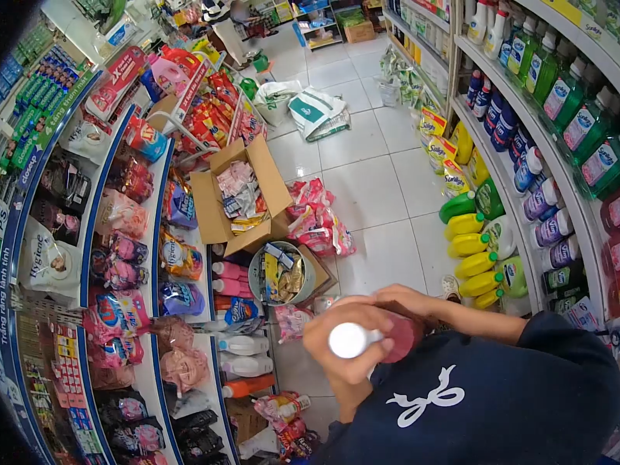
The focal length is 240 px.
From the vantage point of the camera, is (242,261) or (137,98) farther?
(137,98)

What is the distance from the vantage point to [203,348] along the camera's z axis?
99.8cm

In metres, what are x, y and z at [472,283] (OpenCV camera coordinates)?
(0.799, 0.256, 0.971)

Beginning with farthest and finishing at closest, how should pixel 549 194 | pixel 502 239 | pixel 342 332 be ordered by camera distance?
pixel 502 239 > pixel 549 194 > pixel 342 332

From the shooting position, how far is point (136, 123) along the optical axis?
0.849 metres

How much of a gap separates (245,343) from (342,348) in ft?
3.758

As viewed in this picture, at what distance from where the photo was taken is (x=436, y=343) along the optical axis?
0.317 meters

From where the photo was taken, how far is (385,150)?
5.145 ft

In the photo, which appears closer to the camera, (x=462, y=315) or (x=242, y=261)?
(x=462, y=315)

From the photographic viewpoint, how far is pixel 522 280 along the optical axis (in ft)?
2.545

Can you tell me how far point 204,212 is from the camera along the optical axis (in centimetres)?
105.7

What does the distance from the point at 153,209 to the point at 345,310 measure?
101.8cm

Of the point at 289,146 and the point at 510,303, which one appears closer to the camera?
the point at 510,303

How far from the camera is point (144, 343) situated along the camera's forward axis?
0.695 m

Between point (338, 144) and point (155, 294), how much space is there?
150.5 centimetres

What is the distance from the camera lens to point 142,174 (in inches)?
34.82

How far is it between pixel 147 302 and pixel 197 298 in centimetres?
30.9

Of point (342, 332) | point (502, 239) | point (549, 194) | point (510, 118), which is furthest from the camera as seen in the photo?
point (502, 239)

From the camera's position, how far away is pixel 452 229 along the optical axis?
113.9 centimetres

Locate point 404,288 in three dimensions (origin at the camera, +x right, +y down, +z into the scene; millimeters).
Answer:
(155, 94, 367)

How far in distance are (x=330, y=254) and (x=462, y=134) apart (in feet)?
3.437

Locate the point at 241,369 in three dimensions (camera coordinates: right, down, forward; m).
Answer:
(-0.360, 0.689, 1.039)

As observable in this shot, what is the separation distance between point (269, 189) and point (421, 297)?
0.839 meters
